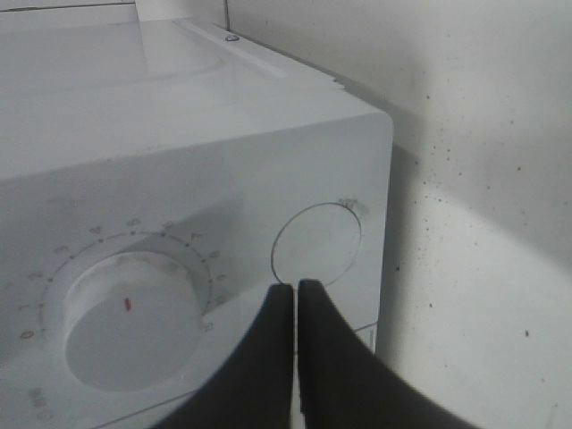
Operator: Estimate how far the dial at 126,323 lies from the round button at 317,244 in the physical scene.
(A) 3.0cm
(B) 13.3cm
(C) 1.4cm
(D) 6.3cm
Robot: (D)
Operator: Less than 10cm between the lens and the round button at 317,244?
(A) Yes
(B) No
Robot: (B)
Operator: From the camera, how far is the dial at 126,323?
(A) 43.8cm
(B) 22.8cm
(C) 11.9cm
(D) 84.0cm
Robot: (C)
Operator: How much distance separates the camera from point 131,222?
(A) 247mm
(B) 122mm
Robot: (B)
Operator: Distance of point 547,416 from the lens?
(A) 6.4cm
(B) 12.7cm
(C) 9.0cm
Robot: (B)
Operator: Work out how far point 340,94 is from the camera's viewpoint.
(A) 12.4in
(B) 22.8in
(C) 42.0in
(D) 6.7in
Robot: (D)
